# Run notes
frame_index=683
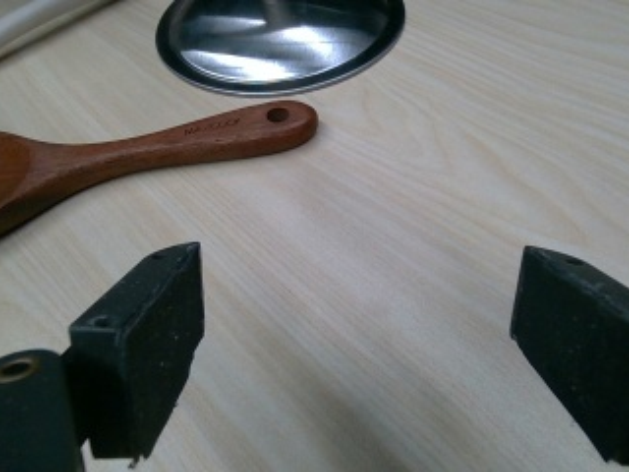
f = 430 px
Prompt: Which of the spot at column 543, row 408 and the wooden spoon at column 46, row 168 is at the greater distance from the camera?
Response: The wooden spoon at column 46, row 168

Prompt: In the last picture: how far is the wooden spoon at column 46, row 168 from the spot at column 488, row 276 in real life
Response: 18.3 centimetres

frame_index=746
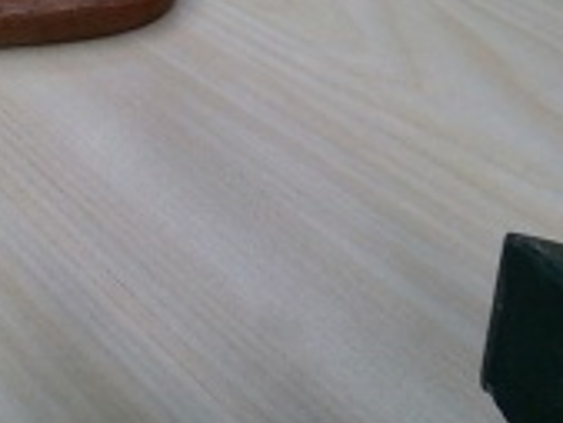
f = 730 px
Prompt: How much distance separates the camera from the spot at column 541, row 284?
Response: 9.1 centimetres

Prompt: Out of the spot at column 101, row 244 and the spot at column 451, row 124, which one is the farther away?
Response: The spot at column 451, row 124

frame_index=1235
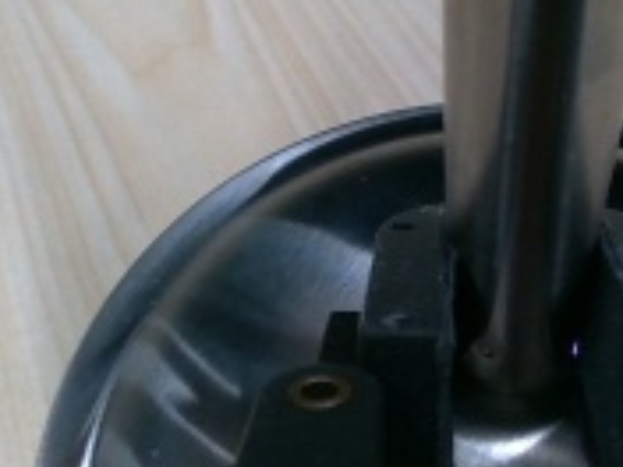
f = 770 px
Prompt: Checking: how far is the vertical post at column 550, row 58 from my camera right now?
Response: 5.6 centimetres

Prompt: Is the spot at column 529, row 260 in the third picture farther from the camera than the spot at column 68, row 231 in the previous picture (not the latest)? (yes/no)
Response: No

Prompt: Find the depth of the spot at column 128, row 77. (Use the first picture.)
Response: 23.7 centimetres

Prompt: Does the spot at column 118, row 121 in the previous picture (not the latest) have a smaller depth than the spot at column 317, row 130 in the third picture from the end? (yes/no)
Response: Yes

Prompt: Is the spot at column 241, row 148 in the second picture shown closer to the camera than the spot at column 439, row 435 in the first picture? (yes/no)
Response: No

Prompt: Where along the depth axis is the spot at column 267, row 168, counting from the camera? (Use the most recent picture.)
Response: 16.4 centimetres

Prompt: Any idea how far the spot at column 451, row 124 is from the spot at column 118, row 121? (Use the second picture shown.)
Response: 7.6 centimetres

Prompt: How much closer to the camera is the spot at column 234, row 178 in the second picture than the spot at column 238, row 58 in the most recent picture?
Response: 3.6 centimetres

